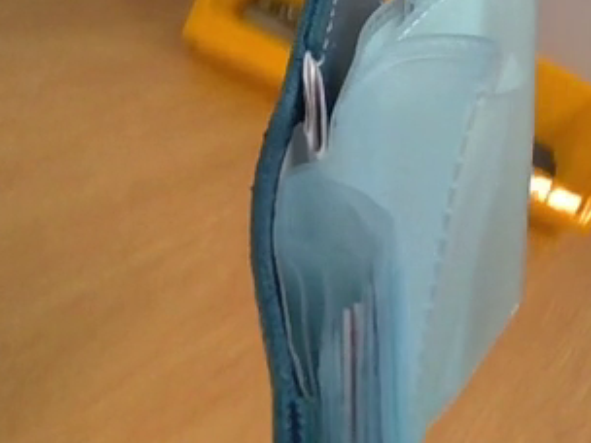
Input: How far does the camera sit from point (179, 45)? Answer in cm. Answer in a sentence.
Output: Point (179, 45) lies at roughly 62.3 centimetres from the camera.
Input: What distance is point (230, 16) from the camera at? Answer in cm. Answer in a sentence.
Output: As far as I can tell, point (230, 16) is 64.9 centimetres from the camera.
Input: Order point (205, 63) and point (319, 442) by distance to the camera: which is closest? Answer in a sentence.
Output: Between point (205, 63) and point (319, 442), the one more in the foreground is point (319, 442).
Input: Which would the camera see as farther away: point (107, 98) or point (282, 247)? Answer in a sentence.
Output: For point (107, 98) versus point (282, 247), the deeper object is point (107, 98).
